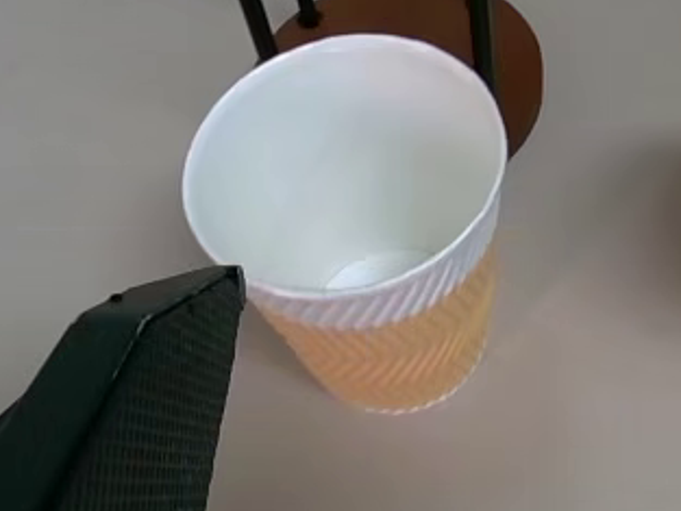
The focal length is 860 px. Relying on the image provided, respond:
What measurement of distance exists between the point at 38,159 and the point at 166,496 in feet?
0.887

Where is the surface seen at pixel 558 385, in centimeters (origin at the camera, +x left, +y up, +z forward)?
(-6.3, -3.8, 24.3)

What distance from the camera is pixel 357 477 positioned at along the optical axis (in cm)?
24.1

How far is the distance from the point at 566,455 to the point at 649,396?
3.0 centimetres

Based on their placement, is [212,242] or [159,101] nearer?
[212,242]

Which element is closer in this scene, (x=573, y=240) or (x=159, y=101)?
(x=573, y=240)

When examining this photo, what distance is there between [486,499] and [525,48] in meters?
0.161

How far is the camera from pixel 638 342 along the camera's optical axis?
0.245 meters

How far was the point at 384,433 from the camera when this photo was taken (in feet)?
0.807

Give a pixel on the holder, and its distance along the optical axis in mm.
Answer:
(403, 5), 321 mm

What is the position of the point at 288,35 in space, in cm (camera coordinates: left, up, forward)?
(1.9, 8.3, 32.5)

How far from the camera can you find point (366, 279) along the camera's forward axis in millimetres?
269

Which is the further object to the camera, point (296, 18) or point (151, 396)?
point (296, 18)

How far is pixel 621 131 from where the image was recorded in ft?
0.932

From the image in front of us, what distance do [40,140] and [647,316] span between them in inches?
9.00

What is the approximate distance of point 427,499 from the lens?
0.234 meters

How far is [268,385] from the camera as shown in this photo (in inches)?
10.26

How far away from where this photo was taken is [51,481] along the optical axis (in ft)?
0.207
